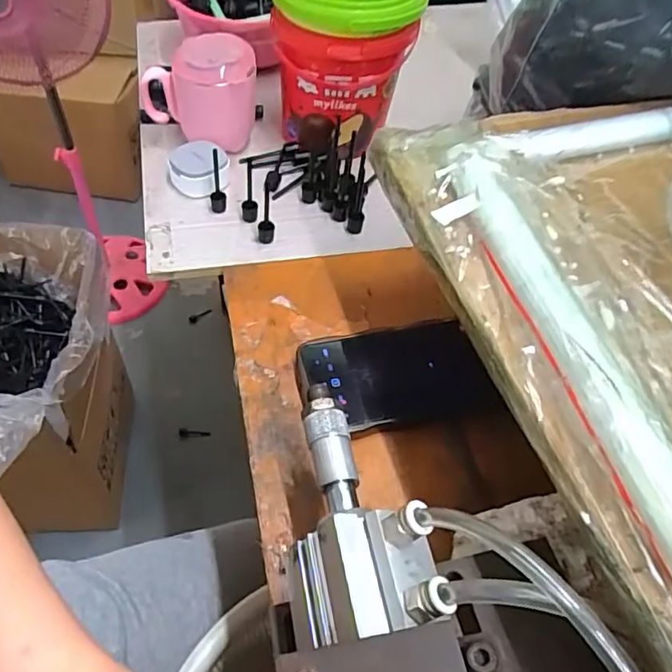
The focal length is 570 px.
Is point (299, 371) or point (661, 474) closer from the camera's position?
point (661, 474)

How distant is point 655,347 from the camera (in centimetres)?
28.1

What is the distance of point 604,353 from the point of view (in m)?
0.257

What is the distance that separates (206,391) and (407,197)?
0.954 meters

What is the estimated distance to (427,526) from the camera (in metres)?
0.246

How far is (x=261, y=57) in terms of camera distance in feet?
2.152

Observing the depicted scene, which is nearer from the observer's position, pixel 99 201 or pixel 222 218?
pixel 222 218

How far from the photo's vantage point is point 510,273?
0.961 ft

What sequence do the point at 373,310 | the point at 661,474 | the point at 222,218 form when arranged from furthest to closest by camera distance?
the point at 222,218 > the point at 373,310 > the point at 661,474

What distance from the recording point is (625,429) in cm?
23.2

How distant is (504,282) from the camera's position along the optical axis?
293mm

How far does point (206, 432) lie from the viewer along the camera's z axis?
1153 millimetres

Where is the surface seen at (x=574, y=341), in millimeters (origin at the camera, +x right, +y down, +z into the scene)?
(100, 3, 257)

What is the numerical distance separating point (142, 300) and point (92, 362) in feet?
2.203

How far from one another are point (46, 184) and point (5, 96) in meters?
0.308

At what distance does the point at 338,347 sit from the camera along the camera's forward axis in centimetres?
42.2

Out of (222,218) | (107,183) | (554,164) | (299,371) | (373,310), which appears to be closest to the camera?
(554,164)

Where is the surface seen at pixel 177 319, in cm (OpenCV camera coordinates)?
(-38.8, -4.0, 133.4)

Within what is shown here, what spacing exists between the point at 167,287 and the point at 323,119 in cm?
92.4

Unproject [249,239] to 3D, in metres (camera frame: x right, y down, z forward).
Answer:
(-0.081, -0.088, 0.508)

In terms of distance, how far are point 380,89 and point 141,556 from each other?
0.488 m

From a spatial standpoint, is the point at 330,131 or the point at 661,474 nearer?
the point at 661,474

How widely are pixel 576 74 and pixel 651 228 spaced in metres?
0.163
